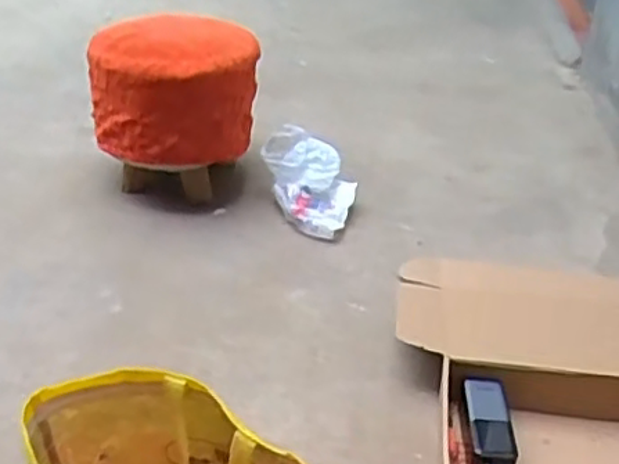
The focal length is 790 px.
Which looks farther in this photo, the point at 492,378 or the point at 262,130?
the point at 262,130

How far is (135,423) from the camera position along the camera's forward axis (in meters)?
0.786

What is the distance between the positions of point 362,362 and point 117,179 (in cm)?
61.9

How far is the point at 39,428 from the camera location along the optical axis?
753mm

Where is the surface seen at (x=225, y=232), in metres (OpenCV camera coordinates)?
(-0.144, 0.000, 1.349)

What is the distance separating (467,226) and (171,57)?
60.2 cm

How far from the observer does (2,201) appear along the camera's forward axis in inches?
55.56

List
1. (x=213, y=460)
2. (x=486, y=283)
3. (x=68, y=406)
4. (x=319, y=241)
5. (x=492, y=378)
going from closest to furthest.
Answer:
(x=68, y=406) → (x=213, y=460) → (x=492, y=378) → (x=486, y=283) → (x=319, y=241)

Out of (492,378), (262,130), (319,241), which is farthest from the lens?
(262,130)

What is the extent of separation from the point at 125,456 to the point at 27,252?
1.898ft

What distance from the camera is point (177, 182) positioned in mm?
1457

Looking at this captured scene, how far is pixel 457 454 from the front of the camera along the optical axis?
100.3 cm

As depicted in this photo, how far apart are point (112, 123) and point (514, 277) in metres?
0.723

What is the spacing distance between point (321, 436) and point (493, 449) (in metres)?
0.222

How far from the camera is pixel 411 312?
1.247 m

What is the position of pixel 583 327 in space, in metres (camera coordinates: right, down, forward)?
(0.420, 0.146, 1.202)

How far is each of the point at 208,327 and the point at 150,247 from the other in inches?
7.81

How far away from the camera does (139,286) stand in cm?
121.8

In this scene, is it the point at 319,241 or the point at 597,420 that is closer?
the point at 597,420

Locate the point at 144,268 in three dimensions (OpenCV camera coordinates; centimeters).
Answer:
(-25.8, 5.6, 123.8)

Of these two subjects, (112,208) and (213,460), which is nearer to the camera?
(213,460)

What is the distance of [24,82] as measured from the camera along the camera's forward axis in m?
1.790

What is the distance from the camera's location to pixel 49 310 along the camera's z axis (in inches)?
47.55
